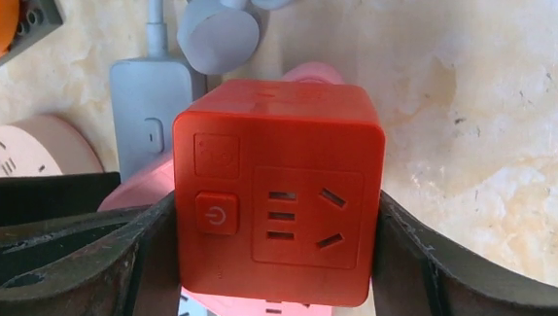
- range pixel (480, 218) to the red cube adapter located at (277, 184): 0.115 m
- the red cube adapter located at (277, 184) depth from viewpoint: 0.118 m
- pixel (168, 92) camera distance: 0.209 m
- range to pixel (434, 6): 0.167 m
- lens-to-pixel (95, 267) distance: 0.081 m
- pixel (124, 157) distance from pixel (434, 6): 0.166 m
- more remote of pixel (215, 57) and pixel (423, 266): Pixel (215, 57)
